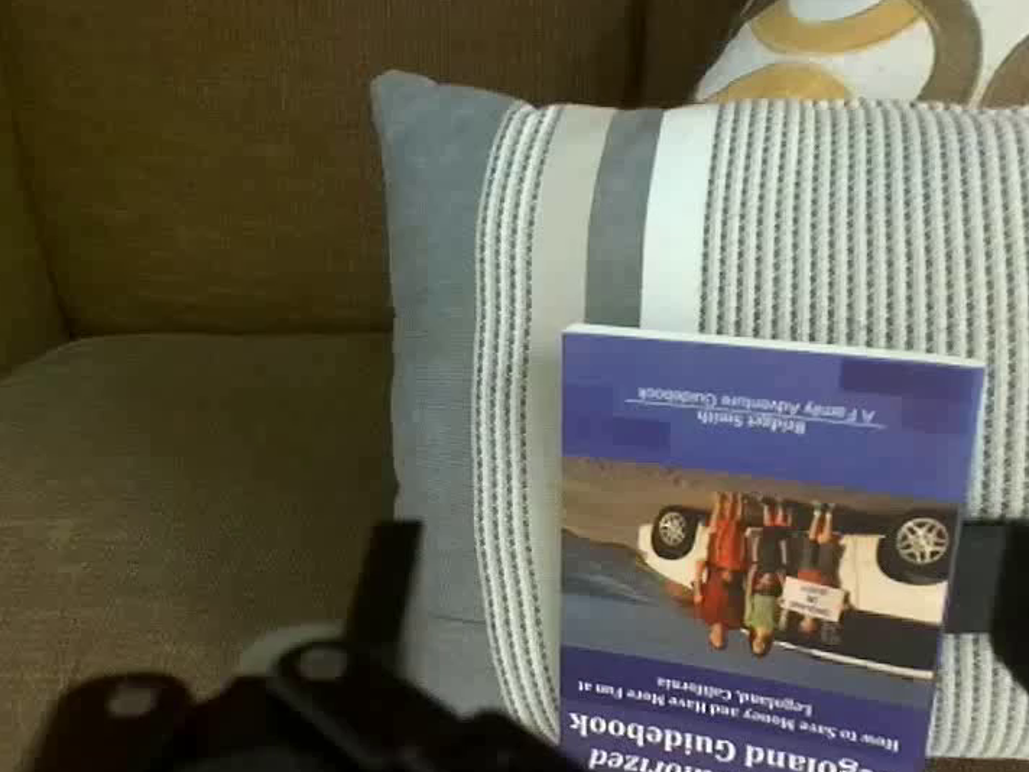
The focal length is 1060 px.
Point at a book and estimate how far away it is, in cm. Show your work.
Pixel: (763, 454)
Edge pixels: (562, 559), (947, 593)
Apparent size = √((947 − 562)² + (593 − 559)²) = 386 px
True size ≈ 15.3 cm
Distance = focal length × true size ÷ apparent size = 1060 × 15.3 ÷ 386 = 42.0 cm
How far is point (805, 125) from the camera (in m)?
0.44
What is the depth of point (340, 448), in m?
0.87
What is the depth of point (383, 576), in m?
0.14
